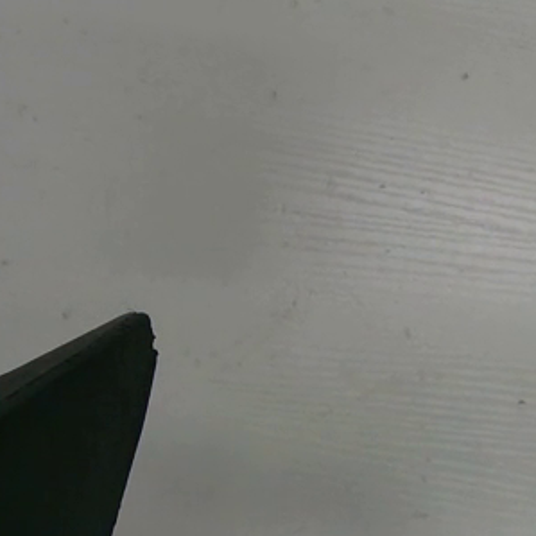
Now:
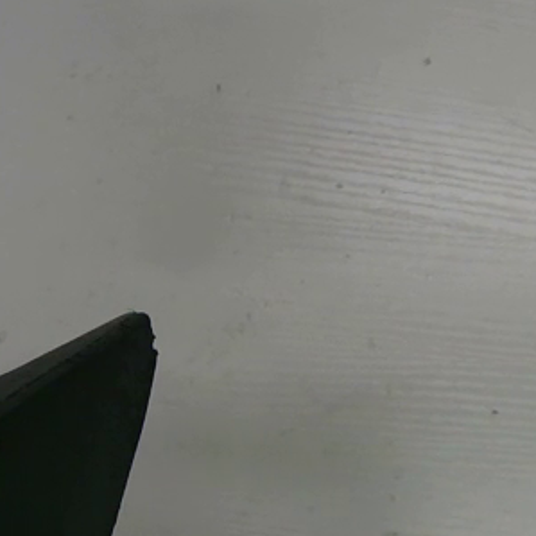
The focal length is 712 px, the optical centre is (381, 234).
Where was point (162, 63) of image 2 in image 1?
[224, 71]
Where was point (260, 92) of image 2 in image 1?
[312, 99]
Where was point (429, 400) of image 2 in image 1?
[460, 388]
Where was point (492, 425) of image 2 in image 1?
[518, 415]
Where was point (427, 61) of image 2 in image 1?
[465, 76]
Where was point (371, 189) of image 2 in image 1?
[411, 190]
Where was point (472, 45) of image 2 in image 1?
[506, 63]
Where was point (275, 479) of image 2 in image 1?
[313, 457]
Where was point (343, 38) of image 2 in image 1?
[388, 53]
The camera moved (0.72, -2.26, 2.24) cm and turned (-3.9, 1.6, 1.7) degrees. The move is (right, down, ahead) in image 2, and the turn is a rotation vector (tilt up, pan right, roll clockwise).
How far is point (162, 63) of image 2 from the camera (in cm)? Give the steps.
Same point in image 1: (224, 71)
Lens distortion: small
Corrected for the turn = (224, 71) rotated by (3.9, -1.6, -1.7) degrees = (194, 23)
Shift in y = 23 − 63 = -40 px
Pixels from centre = 23 − 234 = -211 px
Depth = (focal length × move down − pixels from centre × move ahead) / shift = (712 × (-2.26) − (-211) × 2.24) / (-40) = (-1609.12 − (-472.64)) / (-40) = -1136.48 / (-40) = 28.4 cm
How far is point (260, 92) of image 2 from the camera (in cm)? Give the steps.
Same point in image 1: (312, 99)
Lens distortion: small
Corrected for the turn = (312, 99) rotated by (3.9, -1.6, -1.7) degrees = (286, 50)
Shift in y = 50 − 92 = -42 px
Pixels from centre = 50 − 234 = -184 px
Depth = (focal length × move down − pixels from centre × move ahead) / shift = (712 × (-2.26) − (-184) × 2.24) / (-42) = (-1609.12 − (-412.16)) / (-42) = -1196.96 / (-42) = 28.5 cm
